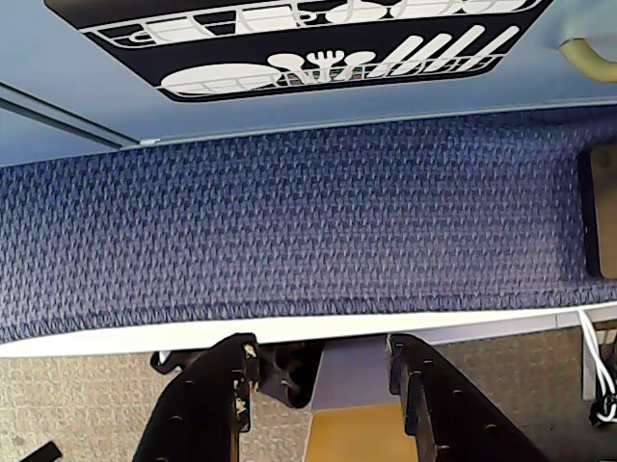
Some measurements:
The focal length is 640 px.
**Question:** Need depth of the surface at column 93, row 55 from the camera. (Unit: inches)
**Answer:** Looks like 7.3 in.

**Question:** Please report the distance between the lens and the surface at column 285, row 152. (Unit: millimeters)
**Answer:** Its depth is about 294 mm.

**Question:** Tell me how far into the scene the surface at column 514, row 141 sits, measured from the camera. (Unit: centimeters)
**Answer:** Depth: 29.0 cm.

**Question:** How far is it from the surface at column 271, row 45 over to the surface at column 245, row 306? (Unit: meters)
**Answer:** I'd say 0.144 m.

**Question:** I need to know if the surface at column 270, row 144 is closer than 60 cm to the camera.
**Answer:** yes

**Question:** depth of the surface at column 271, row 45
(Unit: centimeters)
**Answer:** About 19.0 cm from the camera.

